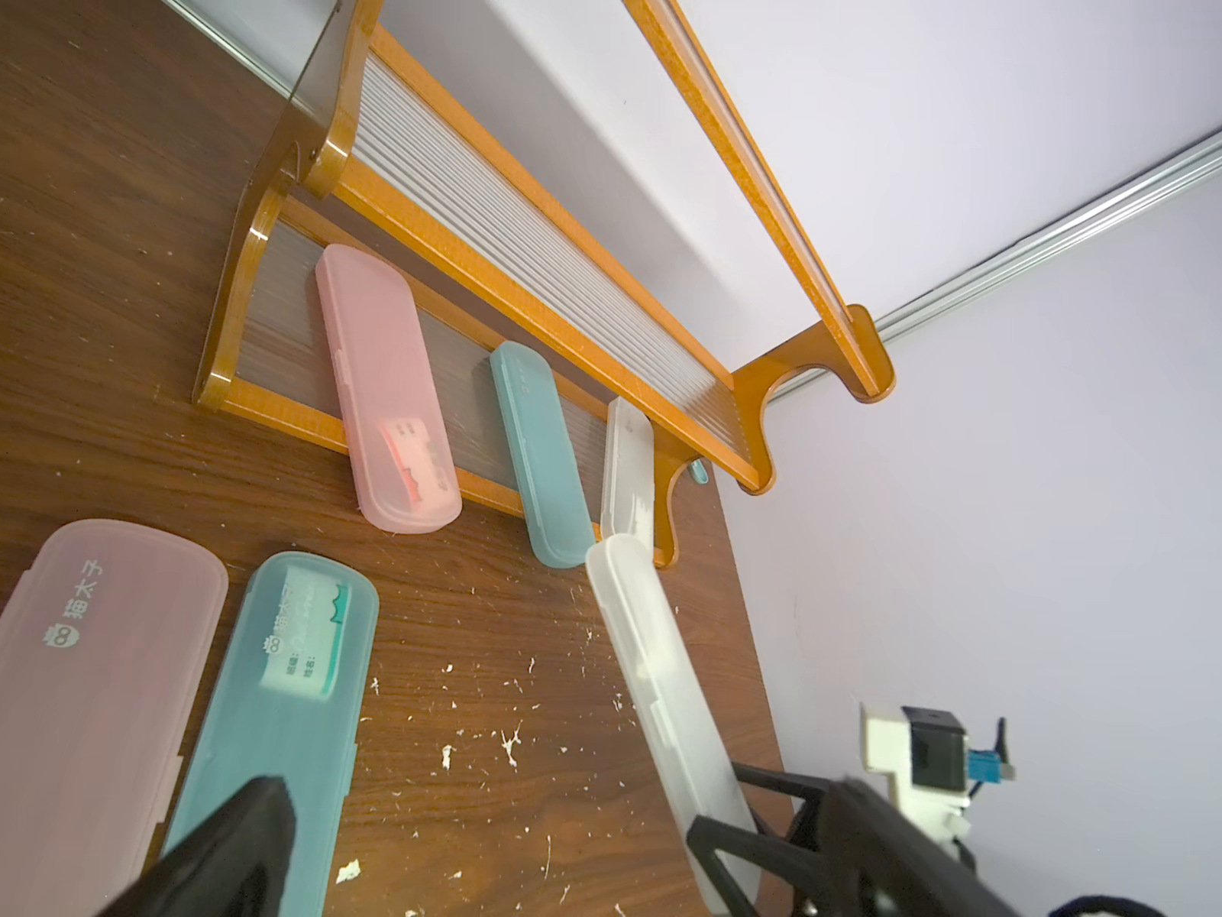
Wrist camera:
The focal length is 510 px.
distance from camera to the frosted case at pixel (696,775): 11.7 inches
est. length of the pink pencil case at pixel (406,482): 8.8 inches
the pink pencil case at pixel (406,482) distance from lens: 14.1 inches
